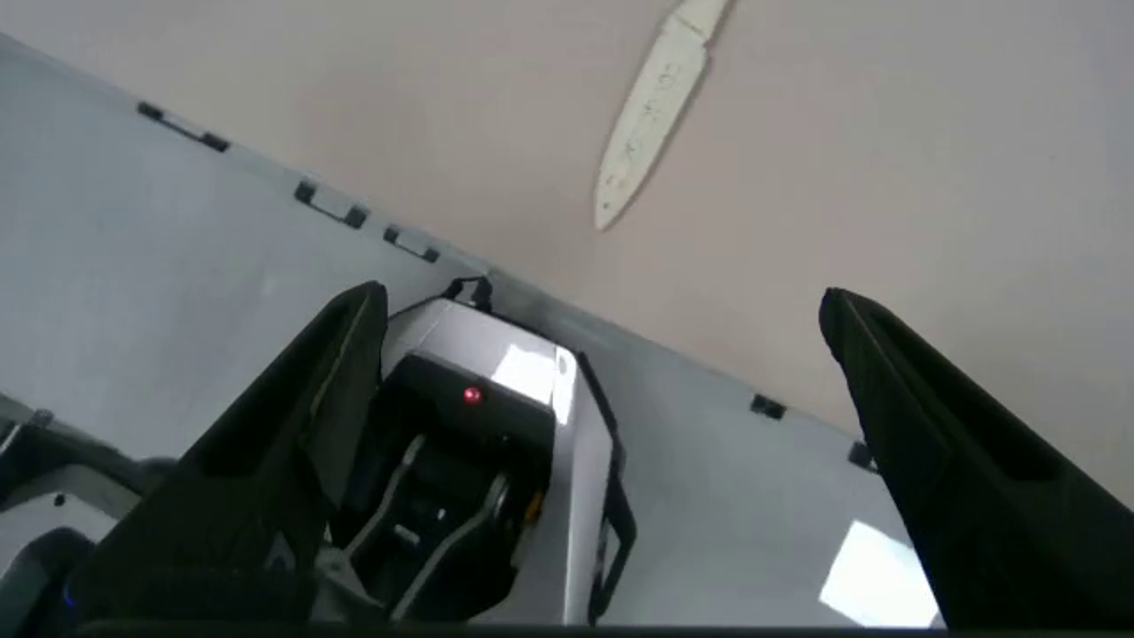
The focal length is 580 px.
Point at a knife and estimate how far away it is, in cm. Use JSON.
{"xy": [651, 121], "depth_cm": 26.9}
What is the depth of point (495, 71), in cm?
28.6
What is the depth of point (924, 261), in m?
0.24
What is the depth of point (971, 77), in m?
0.25
